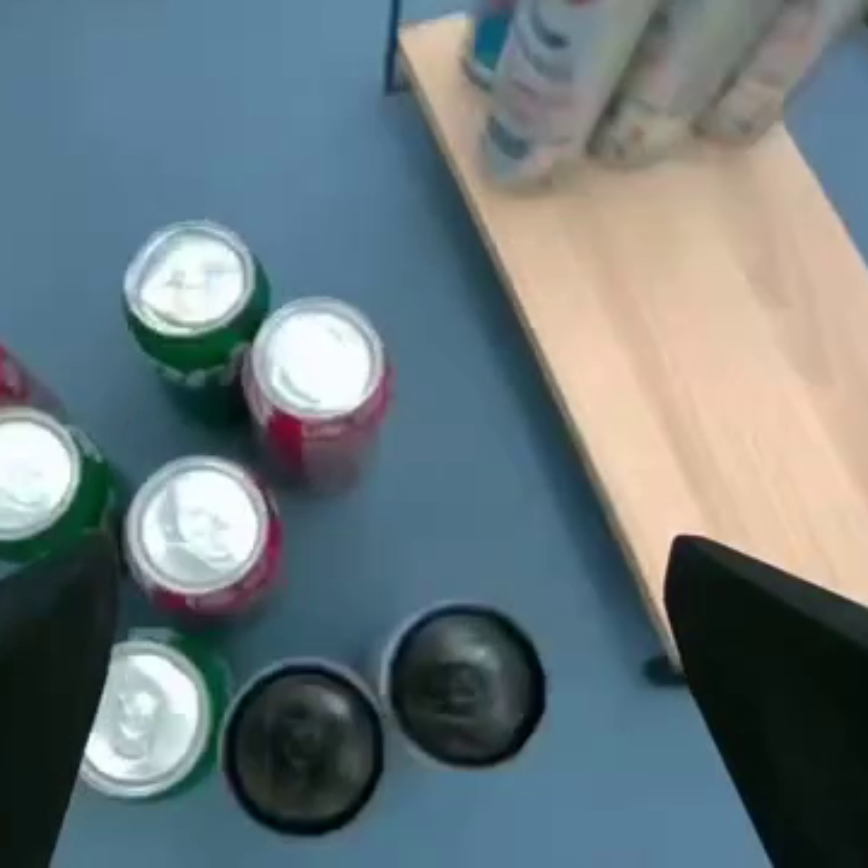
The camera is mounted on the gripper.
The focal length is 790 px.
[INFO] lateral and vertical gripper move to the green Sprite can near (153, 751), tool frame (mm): 75 left; 149 down
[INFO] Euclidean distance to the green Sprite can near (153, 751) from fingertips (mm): 211
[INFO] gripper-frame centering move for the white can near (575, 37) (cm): 9.2 right; 10.0 up
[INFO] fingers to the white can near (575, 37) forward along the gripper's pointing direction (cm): 27.1
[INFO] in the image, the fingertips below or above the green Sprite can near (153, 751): above
